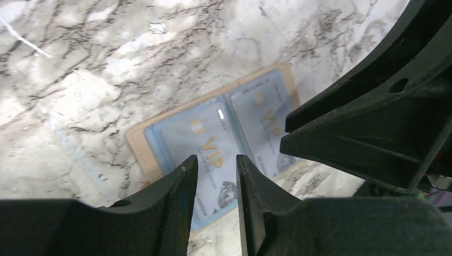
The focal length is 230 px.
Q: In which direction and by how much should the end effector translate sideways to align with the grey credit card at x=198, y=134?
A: Should be 1.7 cm to the left.
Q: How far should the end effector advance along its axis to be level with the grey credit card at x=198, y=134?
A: Roughly 3.8 cm.
